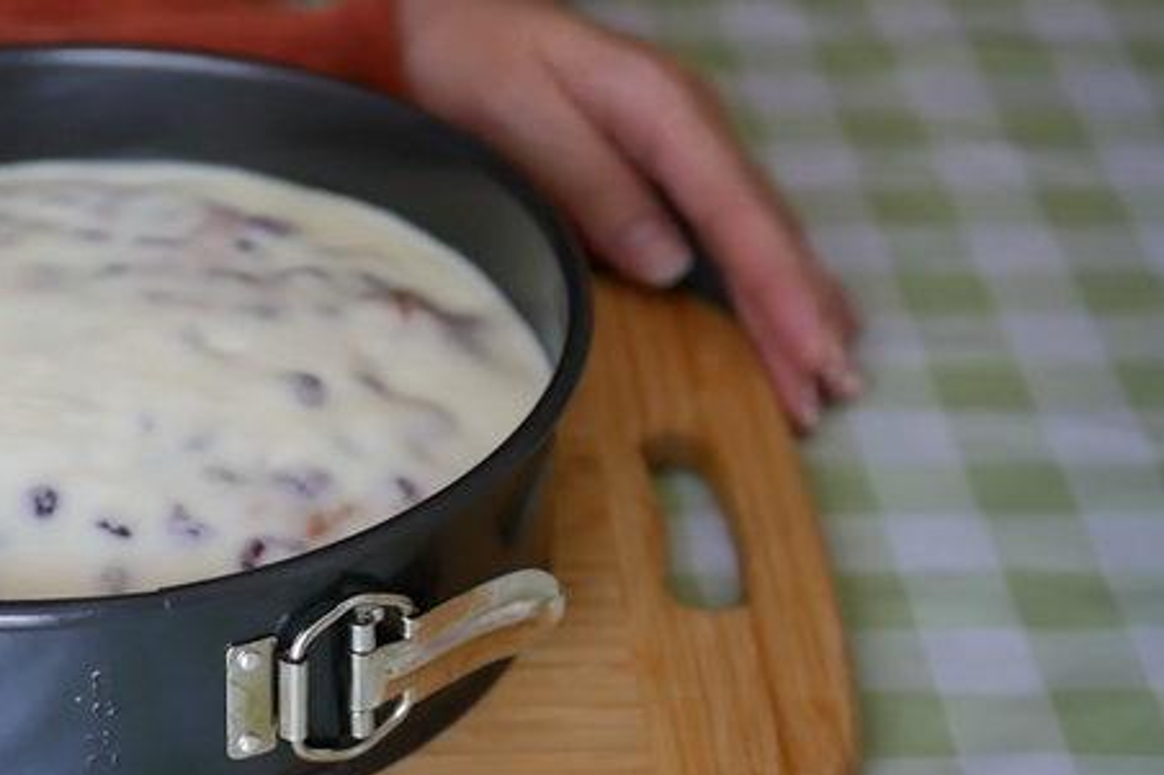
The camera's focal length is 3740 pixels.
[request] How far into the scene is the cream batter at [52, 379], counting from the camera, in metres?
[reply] 0.873 m
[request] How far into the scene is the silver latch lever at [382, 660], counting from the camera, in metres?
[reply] 0.783 m
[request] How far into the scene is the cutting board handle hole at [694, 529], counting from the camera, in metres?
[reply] 0.912 m
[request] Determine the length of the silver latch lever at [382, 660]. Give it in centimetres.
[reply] 7.6 cm
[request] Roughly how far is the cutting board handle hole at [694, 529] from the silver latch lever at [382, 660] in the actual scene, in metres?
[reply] 0.155 m
